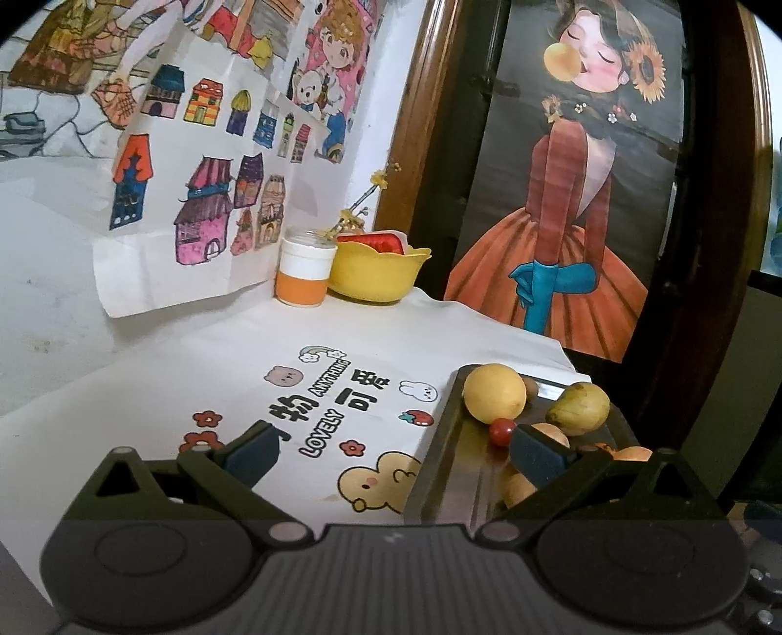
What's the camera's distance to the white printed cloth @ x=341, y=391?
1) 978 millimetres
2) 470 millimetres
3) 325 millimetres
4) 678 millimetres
3
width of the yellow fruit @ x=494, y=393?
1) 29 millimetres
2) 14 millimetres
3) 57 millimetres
3
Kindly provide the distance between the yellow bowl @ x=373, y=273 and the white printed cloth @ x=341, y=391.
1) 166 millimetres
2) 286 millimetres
2
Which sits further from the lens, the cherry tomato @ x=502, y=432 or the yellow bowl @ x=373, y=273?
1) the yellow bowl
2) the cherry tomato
1
